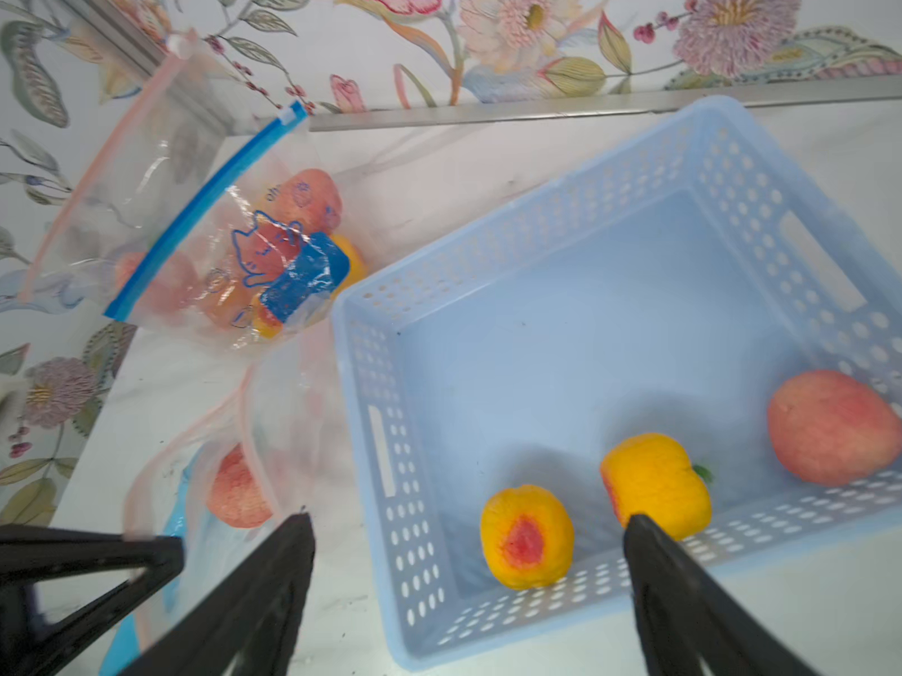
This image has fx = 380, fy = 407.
jaw alignment to the blue perforated basket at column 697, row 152 (m; positive means right and up) = (0.18, 0.07)
the blue zipper from gripper fingertips (m) = 0.36
sensor-to-blue perforated basket distance (m) = 0.29
